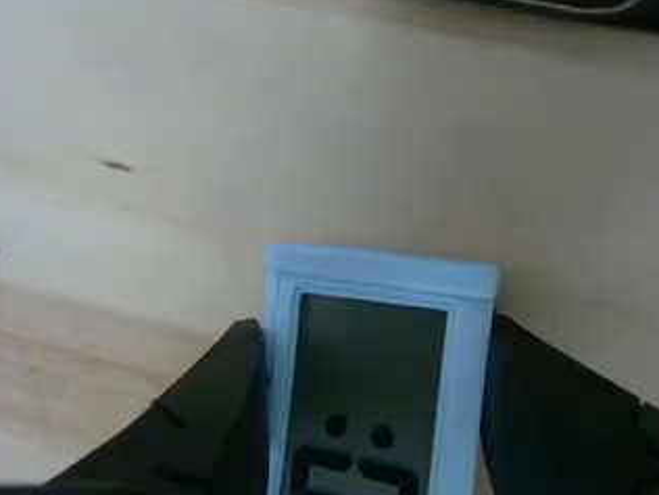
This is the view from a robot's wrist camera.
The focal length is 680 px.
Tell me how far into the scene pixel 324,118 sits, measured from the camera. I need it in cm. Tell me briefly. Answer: The range from the camera to pixel 324,118 is 11.0 centimeters.
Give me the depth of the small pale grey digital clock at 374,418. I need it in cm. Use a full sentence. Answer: Looking through the camera, the small pale grey digital clock at 374,418 is about 9.4 centimeters away.
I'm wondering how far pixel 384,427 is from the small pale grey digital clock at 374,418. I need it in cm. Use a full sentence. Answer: Between the small pale grey digital clock at 374,418 and pixel 384,427, the distance is 0.2 centimeters.
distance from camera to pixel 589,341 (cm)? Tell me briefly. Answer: The camera sees pixel 589,341 at a depth of 10.2 centimeters.
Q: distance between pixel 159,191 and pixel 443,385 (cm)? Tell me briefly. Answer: Going straight from pixel 159,191 to pixel 443,385 covers 5.7 centimeters.
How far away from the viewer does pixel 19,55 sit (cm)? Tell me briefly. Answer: The photo places pixel 19,55 at a depth of 12.0 centimeters.
